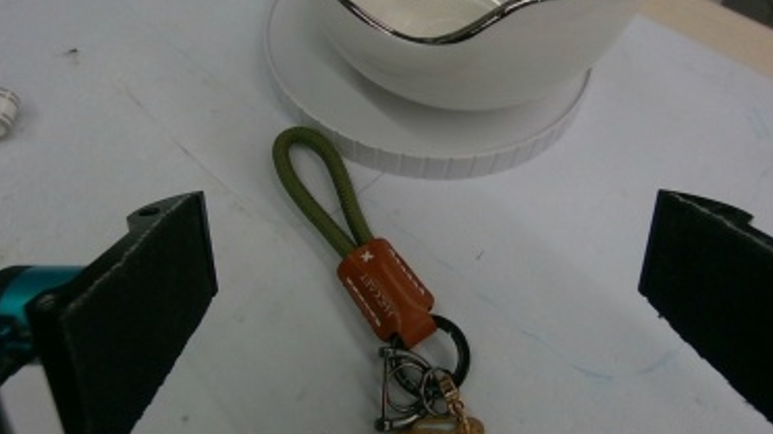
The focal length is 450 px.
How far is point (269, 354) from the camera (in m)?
0.158
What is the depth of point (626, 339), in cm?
16.6
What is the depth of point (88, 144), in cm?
20.2
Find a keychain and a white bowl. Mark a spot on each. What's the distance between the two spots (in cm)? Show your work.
Keychain: at (422, 405), depth ≈ 14.7 cm
White bowl: at (474, 23), depth ≈ 13.6 cm
Gap in the image plane ≈ 12.2 cm
Depth gap = 14.7 - 13.6 = 1.1 cm
Distance = √(gap in the image plane² + depth gap²) = √(12.2² + 1.1²) = 12.2 cm
